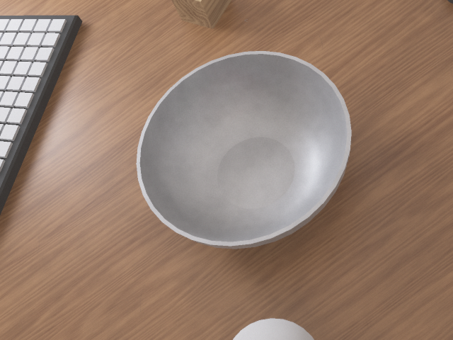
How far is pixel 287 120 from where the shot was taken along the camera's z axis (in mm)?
481

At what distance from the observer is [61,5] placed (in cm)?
64.8

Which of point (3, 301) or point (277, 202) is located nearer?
point (277, 202)

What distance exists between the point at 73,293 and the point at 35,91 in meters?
0.22

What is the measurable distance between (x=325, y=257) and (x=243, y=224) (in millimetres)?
70

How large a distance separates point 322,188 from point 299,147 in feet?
0.17

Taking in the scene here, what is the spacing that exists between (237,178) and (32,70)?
263 mm

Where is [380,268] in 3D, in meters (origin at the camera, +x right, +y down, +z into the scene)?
(0.113, 0.072, 0.414)

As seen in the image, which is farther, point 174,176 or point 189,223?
point 174,176

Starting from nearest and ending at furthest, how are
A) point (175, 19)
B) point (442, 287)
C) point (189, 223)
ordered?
point (442, 287) < point (189, 223) < point (175, 19)

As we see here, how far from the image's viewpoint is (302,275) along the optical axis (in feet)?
1.40

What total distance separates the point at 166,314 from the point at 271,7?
30.9 centimetres

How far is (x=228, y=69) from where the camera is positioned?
18.78 inches

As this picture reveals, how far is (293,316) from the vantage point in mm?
416

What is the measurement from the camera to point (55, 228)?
0.51 m

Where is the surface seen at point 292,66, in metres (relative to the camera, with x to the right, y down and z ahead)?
(0.053, -0.083, 0.456)

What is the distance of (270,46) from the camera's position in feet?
1.76

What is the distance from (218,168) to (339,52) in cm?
15.2

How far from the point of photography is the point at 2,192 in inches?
20.97

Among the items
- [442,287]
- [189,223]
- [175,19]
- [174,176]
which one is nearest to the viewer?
[442,287]

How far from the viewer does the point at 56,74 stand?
58.9 cm

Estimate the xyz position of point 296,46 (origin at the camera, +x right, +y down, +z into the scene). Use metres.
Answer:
(0.065, -0.115, 0.527)
